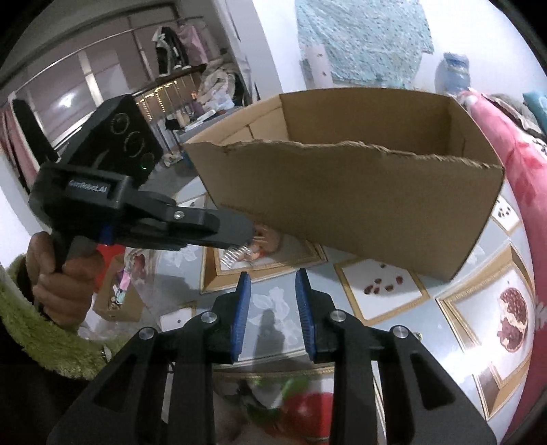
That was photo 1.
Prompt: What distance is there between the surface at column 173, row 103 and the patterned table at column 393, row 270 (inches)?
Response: 113.3 inches.

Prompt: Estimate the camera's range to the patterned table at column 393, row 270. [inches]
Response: 6.4 inches.

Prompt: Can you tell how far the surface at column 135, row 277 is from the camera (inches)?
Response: 10.3 inches.

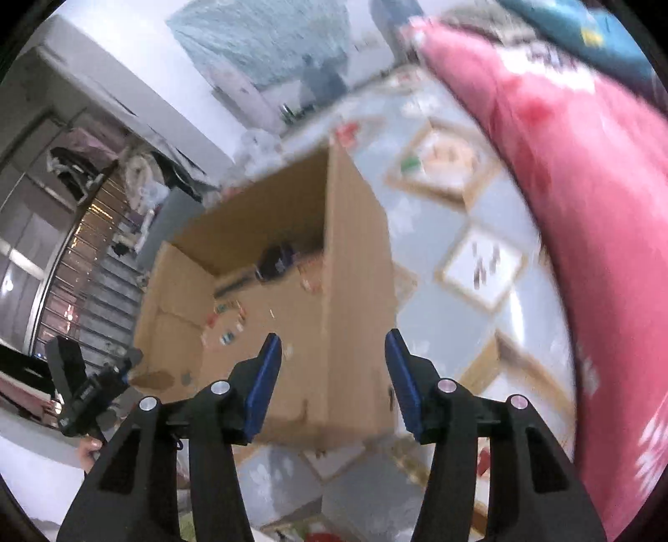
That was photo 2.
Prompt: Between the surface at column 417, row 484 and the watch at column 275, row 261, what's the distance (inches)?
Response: 11.4 inches.

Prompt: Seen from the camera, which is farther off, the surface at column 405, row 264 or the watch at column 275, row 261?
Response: The watch at column 275, row 261.

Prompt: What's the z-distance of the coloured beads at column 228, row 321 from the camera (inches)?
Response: 13.4 inches.

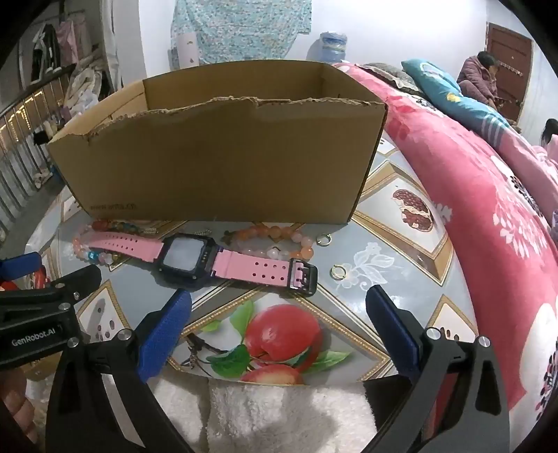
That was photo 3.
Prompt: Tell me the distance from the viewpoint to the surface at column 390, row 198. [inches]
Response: 8.4 inches.

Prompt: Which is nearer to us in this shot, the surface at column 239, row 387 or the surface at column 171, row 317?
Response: The surface at column 171, row 317.

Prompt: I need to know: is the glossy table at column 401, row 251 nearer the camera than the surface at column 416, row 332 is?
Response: No.

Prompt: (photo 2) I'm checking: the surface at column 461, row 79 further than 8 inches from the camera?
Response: Yes.

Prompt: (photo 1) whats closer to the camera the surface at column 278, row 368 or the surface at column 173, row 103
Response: The surface at column 278, row 368.

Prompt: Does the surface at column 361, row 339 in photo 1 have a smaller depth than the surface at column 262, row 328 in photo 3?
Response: Yes.

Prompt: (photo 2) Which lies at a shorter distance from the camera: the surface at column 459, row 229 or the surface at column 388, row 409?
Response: The surface at column 388, row 409.

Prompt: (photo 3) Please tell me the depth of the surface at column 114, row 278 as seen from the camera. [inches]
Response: 5.9 inches.

